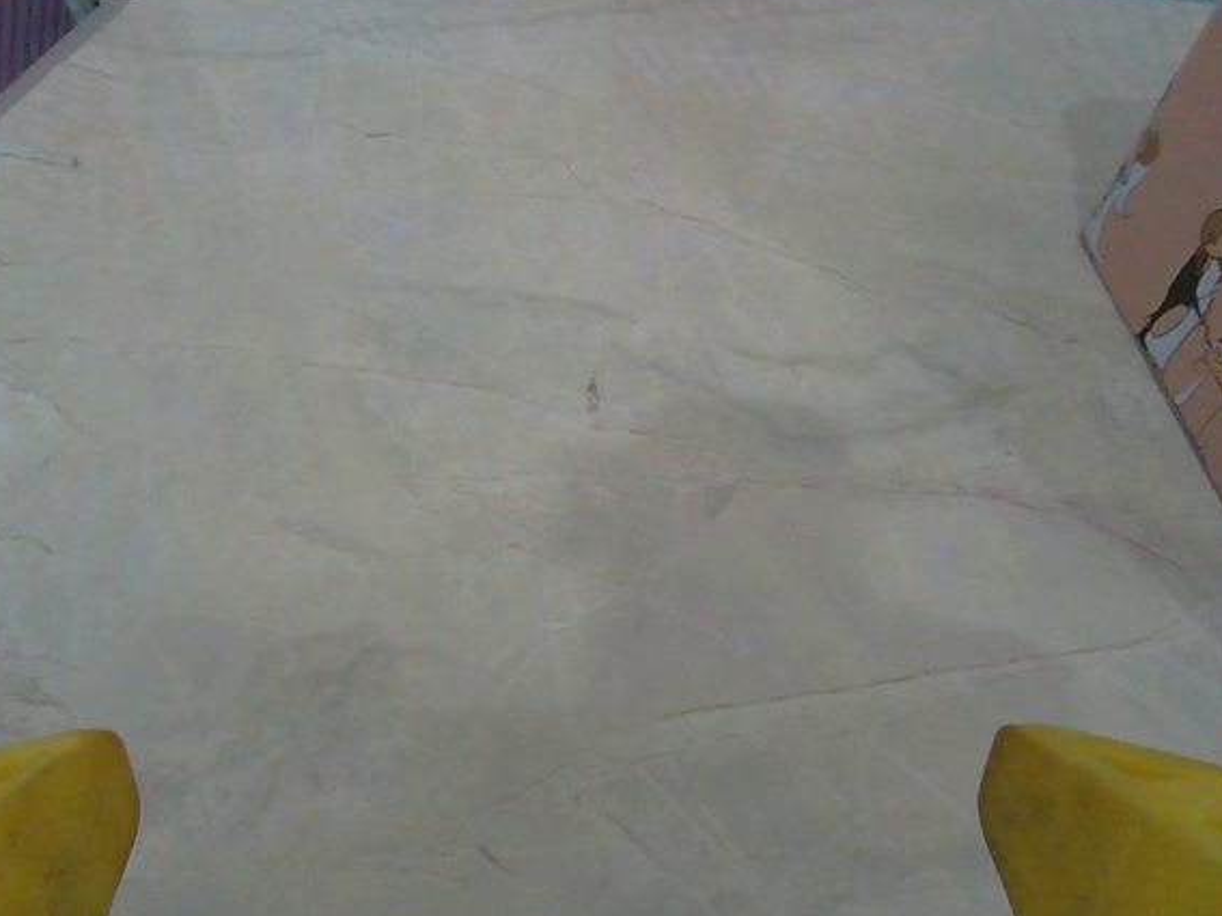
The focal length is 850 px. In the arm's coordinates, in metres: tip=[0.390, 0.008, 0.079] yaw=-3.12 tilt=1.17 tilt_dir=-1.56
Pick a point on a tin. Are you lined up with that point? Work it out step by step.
Tin: at (1186, 302)
Where the gripper would land if lowered straight down: (545, 914)
Gap right in the picture ≈ 0.154 m
Gap up in the picture ≈ 0.124 m
Picture right, in the arm's axes = (cos(yaw), sin(yaw)) = (cos(-3.12), sin(-3.12)) = (-1.000, -0.022)
Picture up, in the arm's axes = (-sin(yaw), cos(yaw)) = (0.022, -1.000)
Move = gap right * picture right + gap up * picture up = 0.154 * (-1.000, -0.022) + 0.124 * (0.022, -1.000) = (-0.151, -0.127) m
Goal = tip + move = (0.390, 0.008) + (-0.151, -0.127) = (0.239, -0.119) m
Length of the move = sqrt((-0.151)^2 + (-0.127)^2) = 0.197 m
Lined up (within 0.02 m)? 0.197 >= 0.02, so no
